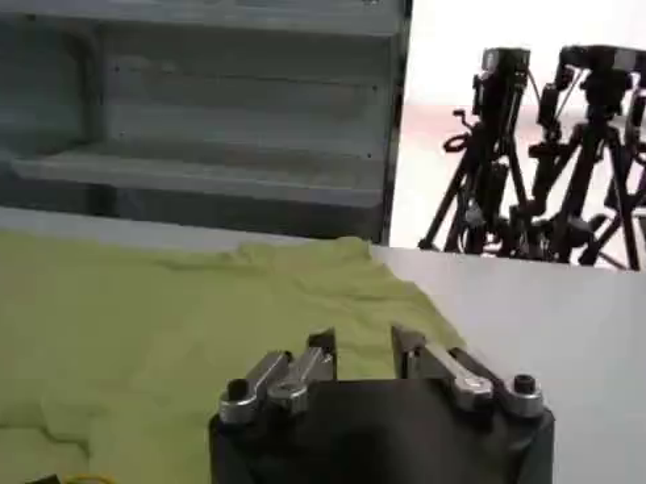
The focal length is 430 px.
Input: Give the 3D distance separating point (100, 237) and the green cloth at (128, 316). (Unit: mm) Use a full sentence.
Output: The segment joining point (100, 237) and the green cloth at (128, 316) has a length of 194 mm.
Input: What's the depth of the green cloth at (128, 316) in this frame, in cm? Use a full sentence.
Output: The distance from the camera to the green cloth at (128, 316) is 35.0 cm.
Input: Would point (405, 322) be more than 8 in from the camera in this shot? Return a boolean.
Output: True
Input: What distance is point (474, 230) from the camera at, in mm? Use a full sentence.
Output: From the lens, point (474, 230) is about 1001 mm away.
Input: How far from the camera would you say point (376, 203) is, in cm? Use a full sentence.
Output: In this image, the depth of point (376, 203) is roughly 96.5 cm.
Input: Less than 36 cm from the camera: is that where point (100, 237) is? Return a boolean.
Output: False
